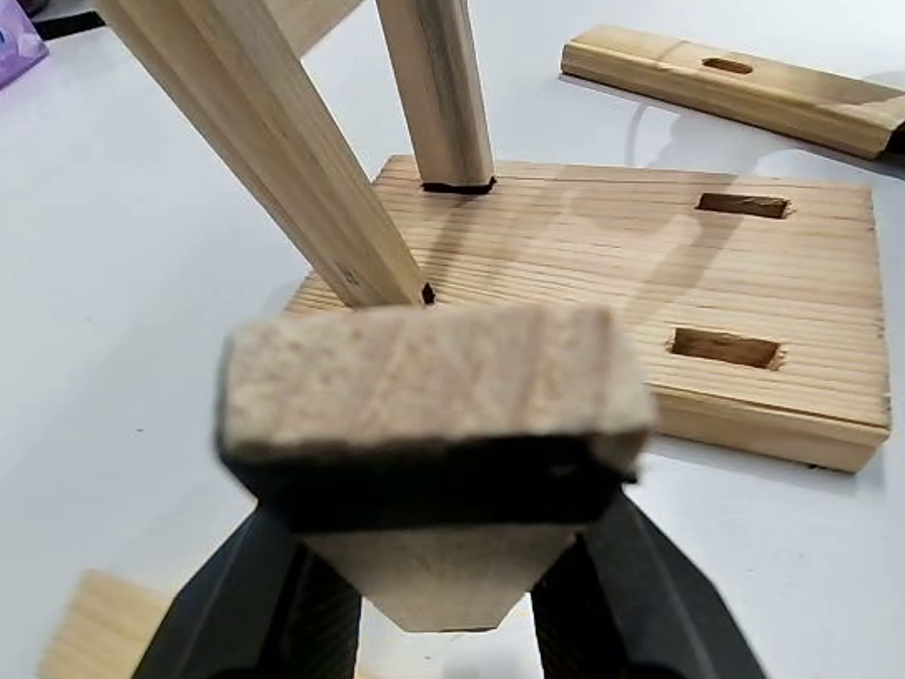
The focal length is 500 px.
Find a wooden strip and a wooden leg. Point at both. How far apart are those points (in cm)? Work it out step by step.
Wooden strip: at (852, 117), depth ≈ 25.1 cm
Wooden leg: at (423, 9), depth ≈ 21.2 cm
Difference in the image plane ≈ 21.6 cm
Depth difference = 25.1 - 21.2 = 3.9 cm
Distance = sqrt(difference in the image plane^2 + depth difference^2) = sqrt(21.6^2 + 3.9^2) = 21.9 cm
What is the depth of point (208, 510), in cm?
20.2
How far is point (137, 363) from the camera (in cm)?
25.8
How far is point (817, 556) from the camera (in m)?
0.160
